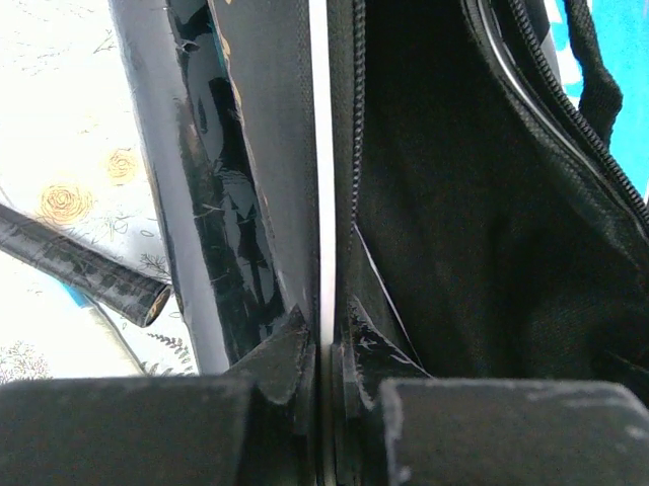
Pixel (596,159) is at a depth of 0.129 m.
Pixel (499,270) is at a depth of 0.188 m.
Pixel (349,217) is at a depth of 0.097 m.
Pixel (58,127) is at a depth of 0.303 m.
